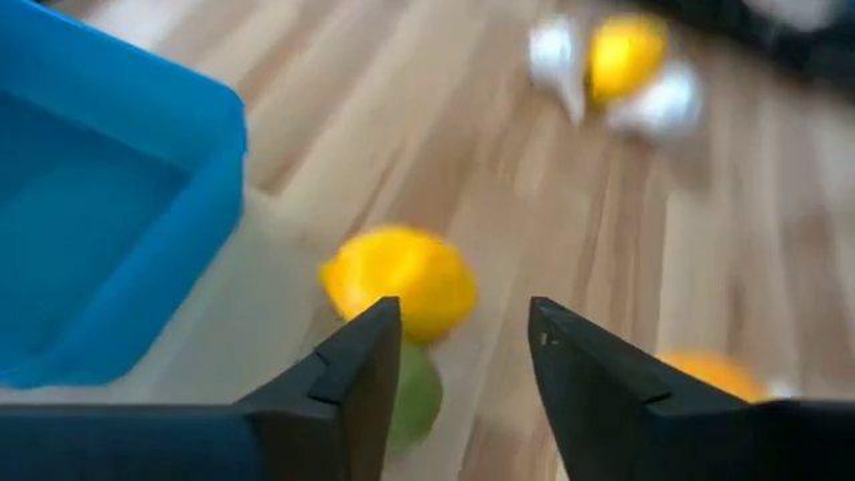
Do you know how far the fingertips are from the yellow toy lemon located at (396, 261)? Use centimeters.
about 6.8 centimeters
Robot self-check: advance 20 centimeters in gripper direction; still short of the blue plastic bin located at (123, 128)? Return a boolean.
false
For the fingers to point straight at the blue plastic bin located at (123, 128), how much horizontal and vertical travel is needed? Use centimeters.
16.6 centimeters left and 3.6 centimeters up
